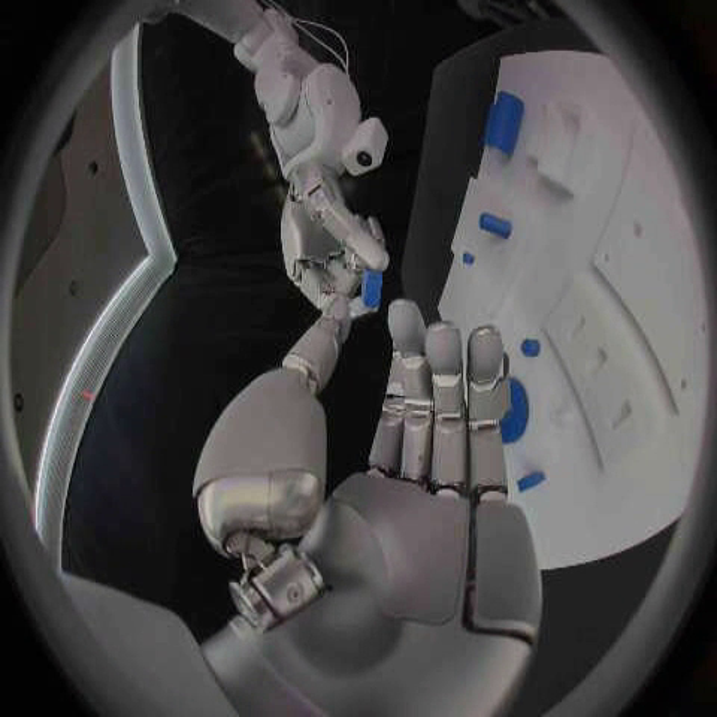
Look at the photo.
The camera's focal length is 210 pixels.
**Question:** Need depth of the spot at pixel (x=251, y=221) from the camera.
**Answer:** The camera is 108.1 cm from the spot at pixel (x=251, y=221).

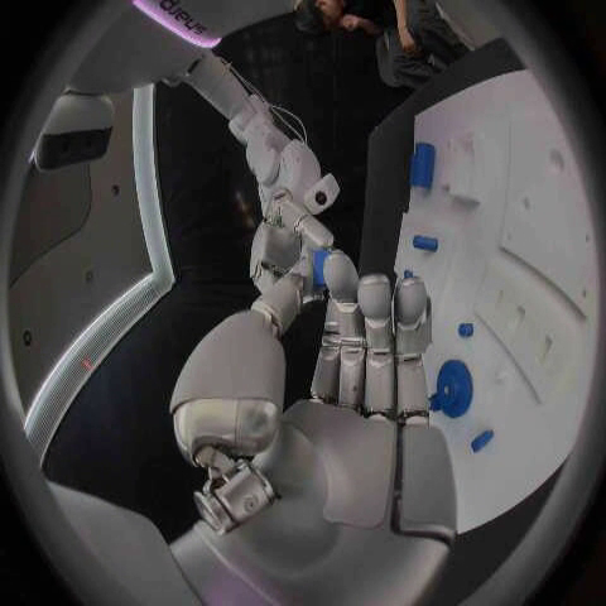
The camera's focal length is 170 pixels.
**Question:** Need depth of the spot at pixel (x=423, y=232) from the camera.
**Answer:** The camera is 23.6 cm from the spot at pixel (x=423, y=232).

